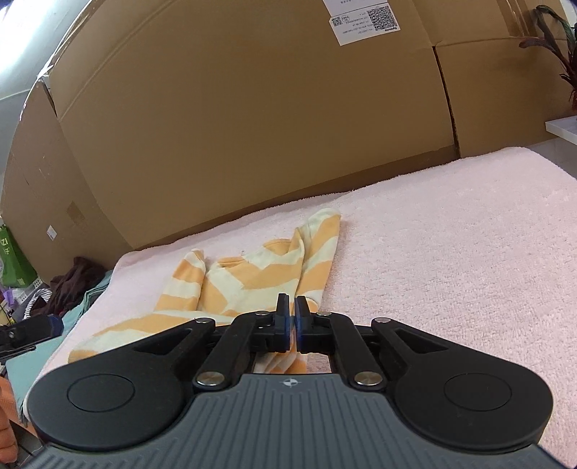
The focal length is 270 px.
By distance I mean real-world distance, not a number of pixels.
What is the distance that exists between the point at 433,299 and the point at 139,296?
1.338 ft

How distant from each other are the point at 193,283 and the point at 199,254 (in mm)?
63

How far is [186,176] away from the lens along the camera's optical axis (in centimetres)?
41.1

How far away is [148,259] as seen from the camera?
1.633 feet

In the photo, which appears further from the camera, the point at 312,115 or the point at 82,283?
the point at 82,283

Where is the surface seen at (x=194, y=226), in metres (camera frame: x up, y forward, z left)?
(0.017, 0.475, 0.179)

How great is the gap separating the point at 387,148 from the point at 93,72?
0.514m

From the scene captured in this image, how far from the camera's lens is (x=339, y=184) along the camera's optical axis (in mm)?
379

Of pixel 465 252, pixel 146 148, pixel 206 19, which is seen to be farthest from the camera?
pixel 146 148

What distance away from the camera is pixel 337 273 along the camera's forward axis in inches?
8.92

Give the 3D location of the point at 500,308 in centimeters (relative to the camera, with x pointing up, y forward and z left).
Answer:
(-4.4, 12.1, -12.5)

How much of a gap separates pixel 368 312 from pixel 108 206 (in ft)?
1.817

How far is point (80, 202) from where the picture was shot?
0.525 metres

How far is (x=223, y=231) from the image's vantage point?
428mm

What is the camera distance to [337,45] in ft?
0.856

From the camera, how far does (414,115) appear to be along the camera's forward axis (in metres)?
0.297

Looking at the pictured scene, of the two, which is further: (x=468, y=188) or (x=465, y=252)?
(x=468, y=188)

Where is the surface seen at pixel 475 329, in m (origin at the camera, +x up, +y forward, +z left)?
(-0.055, 0.121, -0.106)

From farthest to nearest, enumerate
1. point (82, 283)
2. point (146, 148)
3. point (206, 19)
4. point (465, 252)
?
point (82, 283), point (146, 148), point (206, 19), point (465, 252)

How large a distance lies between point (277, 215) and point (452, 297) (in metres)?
0.274

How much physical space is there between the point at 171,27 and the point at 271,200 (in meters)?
0.313

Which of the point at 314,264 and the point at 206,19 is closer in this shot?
the point at 314,264

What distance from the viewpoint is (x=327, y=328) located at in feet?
0.306
